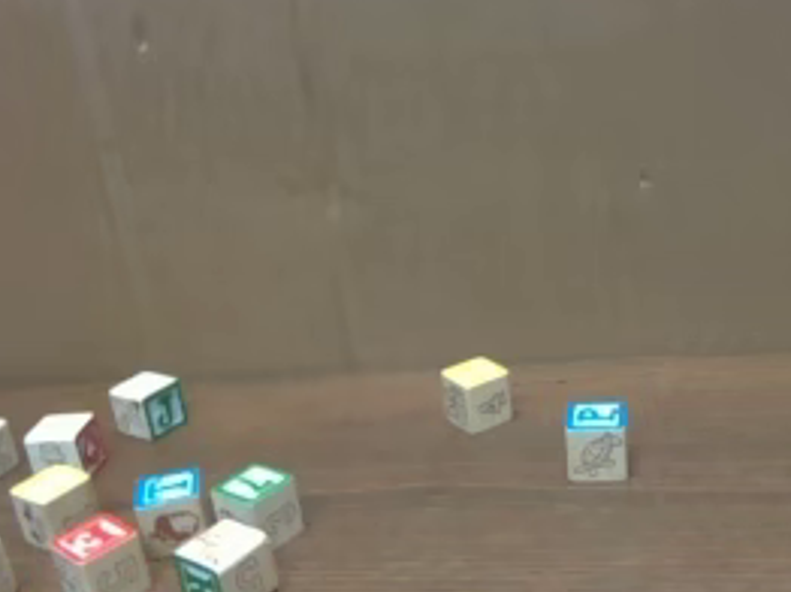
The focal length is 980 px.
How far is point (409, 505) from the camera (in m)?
0.494
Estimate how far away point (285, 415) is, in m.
0.608
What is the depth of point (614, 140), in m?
0.579
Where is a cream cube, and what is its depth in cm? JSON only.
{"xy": [52, 496], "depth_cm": 47.9}
